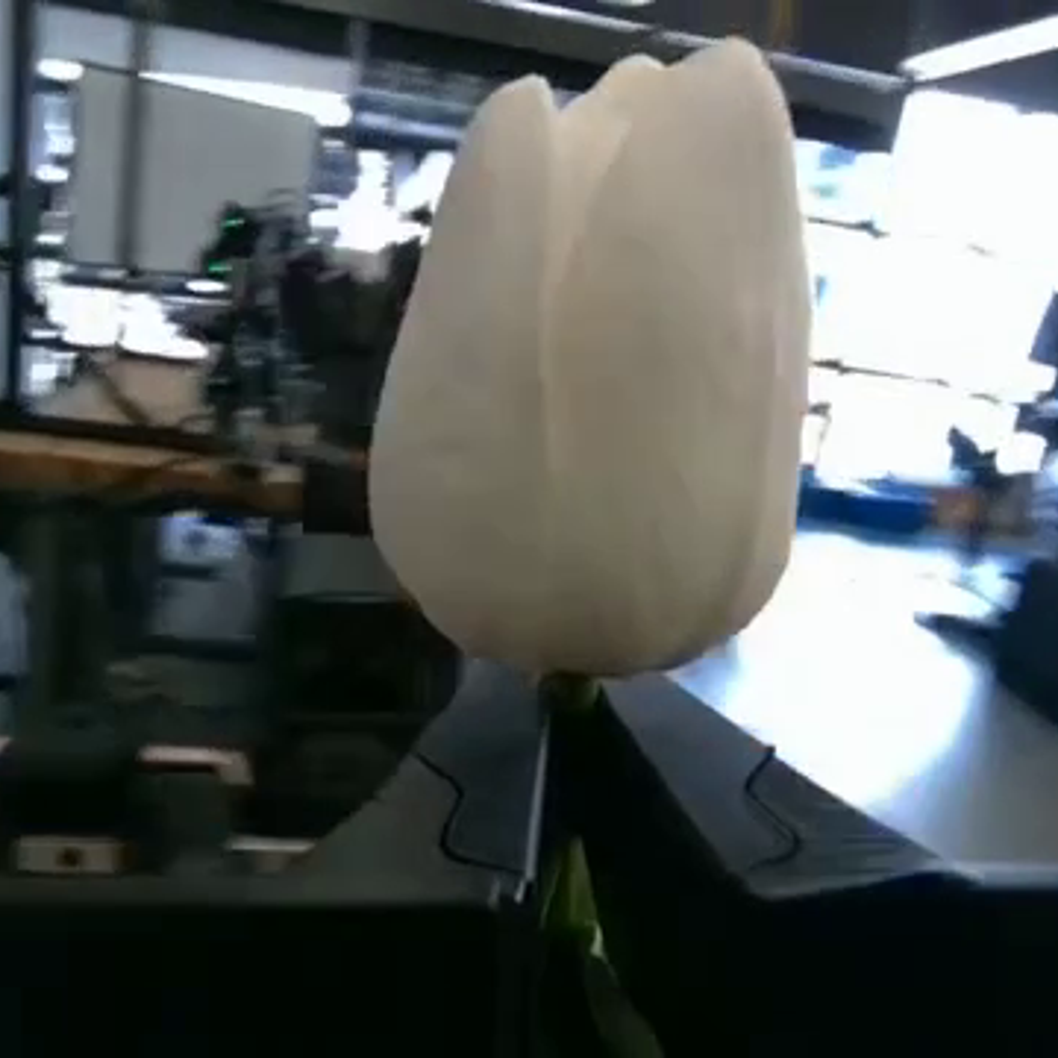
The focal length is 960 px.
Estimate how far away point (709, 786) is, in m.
0.070
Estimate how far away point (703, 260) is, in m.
0.083
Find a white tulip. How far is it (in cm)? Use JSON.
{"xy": [598, 351], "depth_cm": 8.3}
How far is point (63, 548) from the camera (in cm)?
157.4
